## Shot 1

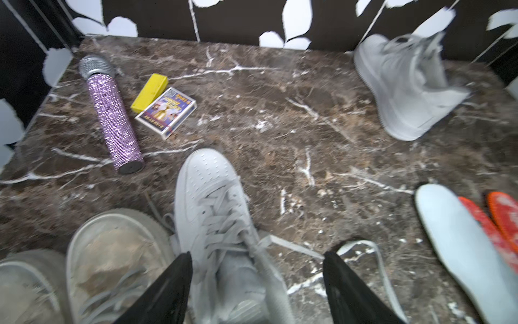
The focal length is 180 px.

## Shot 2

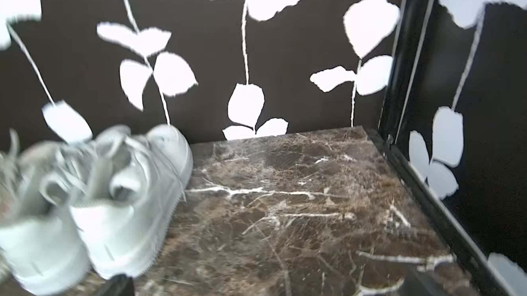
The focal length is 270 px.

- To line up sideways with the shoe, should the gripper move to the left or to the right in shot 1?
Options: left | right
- right
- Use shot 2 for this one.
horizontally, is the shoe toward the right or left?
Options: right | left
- left
